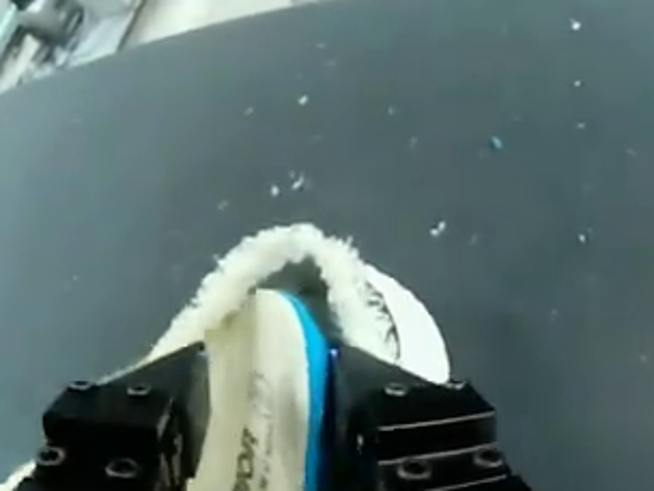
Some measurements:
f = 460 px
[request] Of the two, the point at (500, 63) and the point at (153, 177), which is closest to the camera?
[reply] The point at (500, 63).
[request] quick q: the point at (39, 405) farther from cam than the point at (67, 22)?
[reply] No.
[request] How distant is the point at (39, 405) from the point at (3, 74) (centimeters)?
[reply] That's roughly 293.3 centimeters.
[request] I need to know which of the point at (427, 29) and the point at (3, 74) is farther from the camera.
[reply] The point at (3, 74) is farther.
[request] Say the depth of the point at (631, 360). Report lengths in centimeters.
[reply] About 11.6 centimeters from the camera.
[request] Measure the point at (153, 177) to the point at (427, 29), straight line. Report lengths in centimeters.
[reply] About 15.2 centimeters apart.
